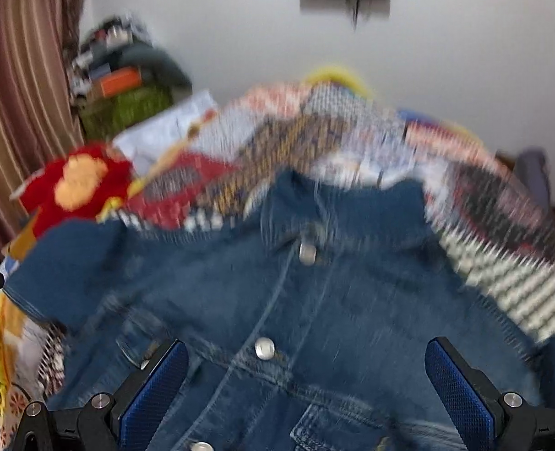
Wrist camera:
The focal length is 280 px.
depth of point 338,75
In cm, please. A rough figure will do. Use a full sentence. Relative to the camera, point 338,75 sits at a depth of 127 cm.
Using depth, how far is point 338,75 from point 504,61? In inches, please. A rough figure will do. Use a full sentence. The distance separating point 338,75 and point 504,61 is roughly 34 in.
